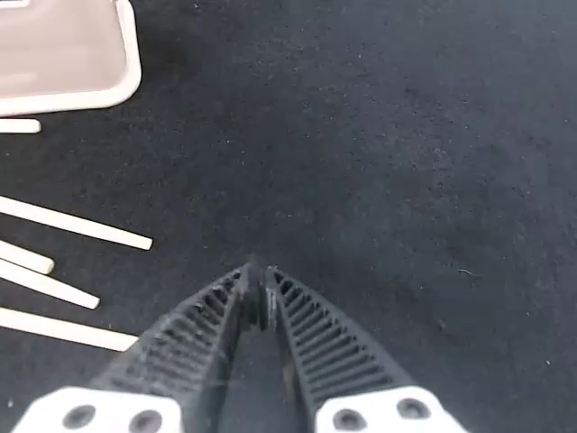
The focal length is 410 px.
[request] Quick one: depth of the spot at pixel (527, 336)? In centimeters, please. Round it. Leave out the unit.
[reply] 17
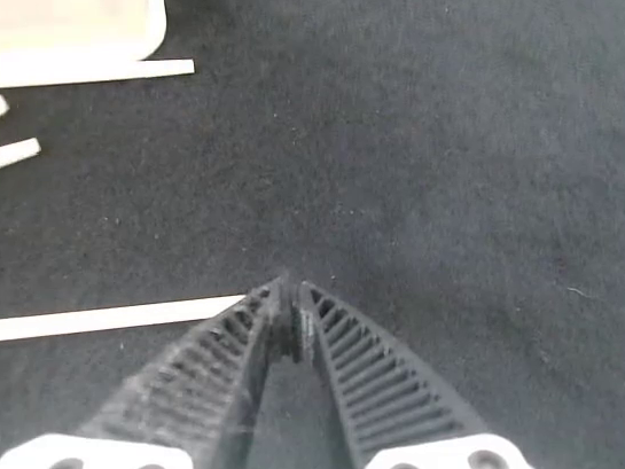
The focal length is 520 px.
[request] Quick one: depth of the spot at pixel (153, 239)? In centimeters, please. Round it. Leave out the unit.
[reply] 17
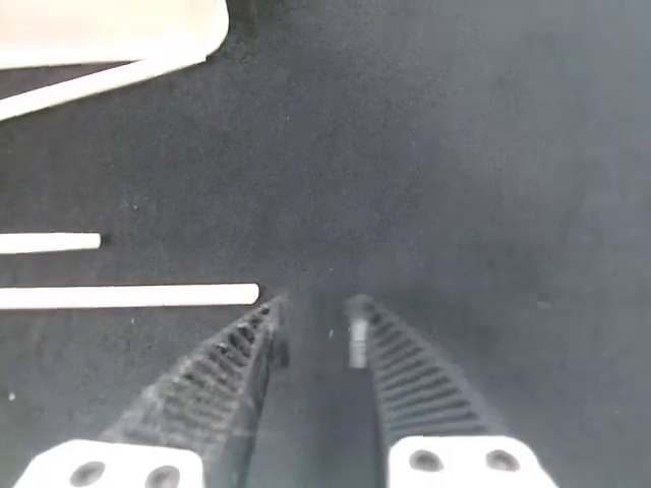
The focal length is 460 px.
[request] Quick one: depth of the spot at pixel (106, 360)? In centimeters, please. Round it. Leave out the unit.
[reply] 14
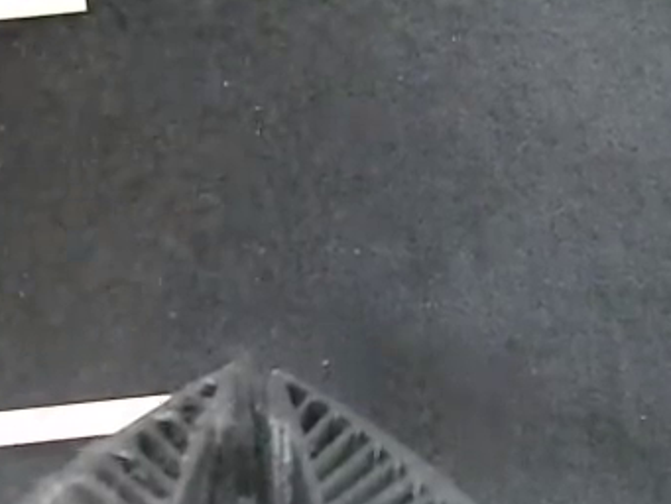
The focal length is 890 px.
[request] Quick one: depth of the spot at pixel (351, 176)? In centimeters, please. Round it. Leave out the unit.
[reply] 18
